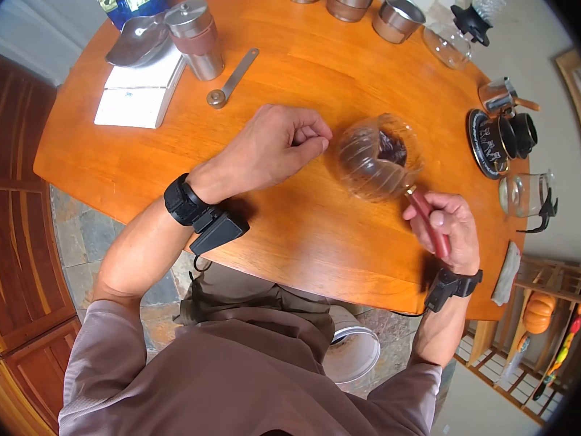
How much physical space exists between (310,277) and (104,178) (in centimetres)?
33.6

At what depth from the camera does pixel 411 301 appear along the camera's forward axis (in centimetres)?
29.8

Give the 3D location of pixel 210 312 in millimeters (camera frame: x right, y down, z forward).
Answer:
(-148, 179, 374)

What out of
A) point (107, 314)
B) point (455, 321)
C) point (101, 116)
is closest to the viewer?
point (107, 314)

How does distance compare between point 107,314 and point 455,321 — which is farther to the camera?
point 455,321

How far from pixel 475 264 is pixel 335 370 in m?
0.874

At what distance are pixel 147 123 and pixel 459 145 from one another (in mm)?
497

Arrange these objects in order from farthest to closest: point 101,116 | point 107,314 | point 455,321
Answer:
point 455,321 > point 101,116 > point 107,314

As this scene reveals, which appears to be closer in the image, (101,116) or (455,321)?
(101,116)

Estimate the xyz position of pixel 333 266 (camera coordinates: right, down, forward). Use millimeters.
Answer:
(57, 63, 284)

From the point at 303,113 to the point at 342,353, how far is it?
1099 mm

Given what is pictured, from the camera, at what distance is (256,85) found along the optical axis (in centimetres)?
26.5

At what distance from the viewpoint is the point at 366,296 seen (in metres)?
0.288

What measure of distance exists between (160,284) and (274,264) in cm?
97.6

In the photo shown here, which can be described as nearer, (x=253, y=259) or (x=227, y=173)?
(x=227, y=173)

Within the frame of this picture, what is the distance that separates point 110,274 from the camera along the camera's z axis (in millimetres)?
199

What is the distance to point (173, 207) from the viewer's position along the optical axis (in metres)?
0.190

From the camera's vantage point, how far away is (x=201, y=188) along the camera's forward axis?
0.658ft

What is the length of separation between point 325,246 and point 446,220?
153 mm

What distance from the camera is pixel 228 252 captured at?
27.0 cm

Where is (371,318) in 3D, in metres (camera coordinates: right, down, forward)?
(0.443, 0.541, 1.069)

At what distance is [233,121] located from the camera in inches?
10.52

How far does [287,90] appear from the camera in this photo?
270mm
